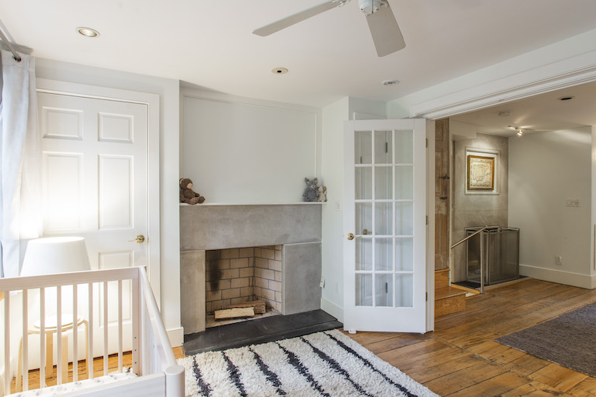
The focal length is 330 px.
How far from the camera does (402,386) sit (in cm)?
213

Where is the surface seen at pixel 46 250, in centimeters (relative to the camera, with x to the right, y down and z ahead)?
(-147, 31, 198)

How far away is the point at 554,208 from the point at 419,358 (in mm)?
3920

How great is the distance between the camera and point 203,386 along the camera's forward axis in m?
2.17

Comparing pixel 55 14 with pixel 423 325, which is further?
pixel 423 325

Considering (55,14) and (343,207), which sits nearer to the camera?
(55,14)

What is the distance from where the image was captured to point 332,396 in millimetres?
2032

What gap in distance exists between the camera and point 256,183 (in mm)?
3395

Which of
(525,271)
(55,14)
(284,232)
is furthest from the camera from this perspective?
(525,271)

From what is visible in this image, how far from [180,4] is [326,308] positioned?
2.97 m

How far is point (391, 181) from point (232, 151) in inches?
60.7

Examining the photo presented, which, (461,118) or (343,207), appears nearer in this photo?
(343,207)

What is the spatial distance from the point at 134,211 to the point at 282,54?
1669 mm

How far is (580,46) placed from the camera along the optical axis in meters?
1.97

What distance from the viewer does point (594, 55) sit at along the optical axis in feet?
6.23

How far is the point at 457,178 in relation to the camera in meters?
4.69

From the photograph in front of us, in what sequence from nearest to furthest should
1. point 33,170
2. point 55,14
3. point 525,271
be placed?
point 55,14
point 33,170
point 525,271

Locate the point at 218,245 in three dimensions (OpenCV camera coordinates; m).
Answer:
(-0.75, 0.44, 3.15)

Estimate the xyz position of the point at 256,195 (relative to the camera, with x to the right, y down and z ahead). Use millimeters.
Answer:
(-422, -32, 3389)

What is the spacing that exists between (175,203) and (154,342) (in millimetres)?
1921

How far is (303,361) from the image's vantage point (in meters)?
2.48

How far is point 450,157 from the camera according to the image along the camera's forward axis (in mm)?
4595

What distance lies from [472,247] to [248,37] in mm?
4227
